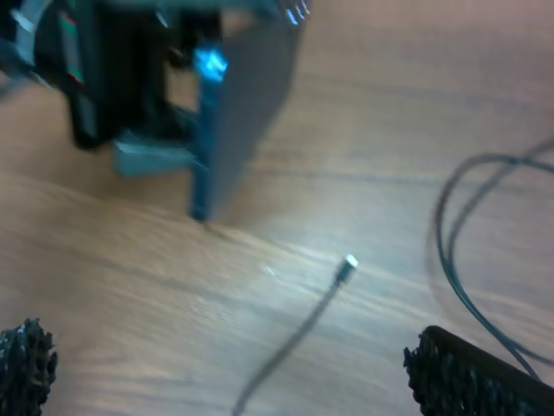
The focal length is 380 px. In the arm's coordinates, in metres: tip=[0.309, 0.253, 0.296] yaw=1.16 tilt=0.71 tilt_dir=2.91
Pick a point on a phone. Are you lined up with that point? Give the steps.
Phone: pixel (244, 110)
Where the gripper would land if lowered vertically: (281, 319)
Gap right in the picture ~ -0.005 m
Gap up in the picture ~ 0.093 m
Picture right, in the arm's axes = (cos(yaw), sin(yaw)) = (cos(1.16), sin(1.16)) = (0.399, 0.917)
Picture up, in the arm's axes = (-sin(yaw), cos(yaw)) = (-0.917, 0.399)
Move = gap right * picture right + gap up * picture up = -0.005 * (0.399, 0.917) + 0.093 * (-0.917, 0.399) = (-0.087, 0.033) m
Goal = tip + move = (0.309, 0.253) + (-0.087, 0.033) = (0.222, 0.286) m
Length of the move = sqrt((-0.087)**2 + 0.033**2) = 0.093 m
Lined up (within 0.02 m)? 0.093 >= 0.02, so no
